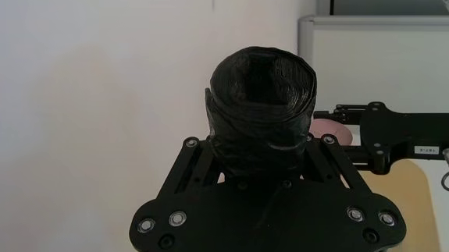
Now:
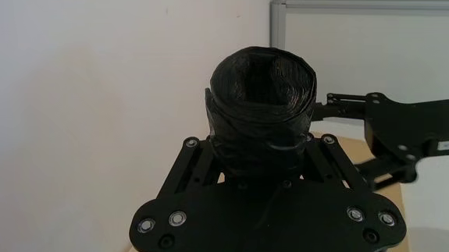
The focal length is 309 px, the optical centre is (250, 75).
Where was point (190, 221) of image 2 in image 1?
on the gripper
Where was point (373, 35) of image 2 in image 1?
[399, 51]
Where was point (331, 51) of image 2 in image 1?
[357, 67]
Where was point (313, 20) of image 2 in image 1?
[339, 37]
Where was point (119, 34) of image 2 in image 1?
[177, 53]
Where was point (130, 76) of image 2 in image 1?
[182, 90]
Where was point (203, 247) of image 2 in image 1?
on the gripper
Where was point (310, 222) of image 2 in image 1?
on the gripper
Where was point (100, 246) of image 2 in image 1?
hidden
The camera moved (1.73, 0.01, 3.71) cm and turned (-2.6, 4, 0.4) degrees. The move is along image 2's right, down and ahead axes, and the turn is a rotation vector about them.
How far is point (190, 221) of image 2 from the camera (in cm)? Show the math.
In image 1: it moves with the camera, so can't triangulate
Estimated depth ≈ 10.1 cm
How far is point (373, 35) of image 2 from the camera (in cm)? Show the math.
In image 1: (399, 51)
Lens distortion: small
Corrected for the turn = (399, 51) rotated by (2.6, -4, -0.4) degrees = (374, 37)
Disparity in y = 37 − 35 = 2 px, too small to triangulate
Estimated depth ≈ 75.9 cm
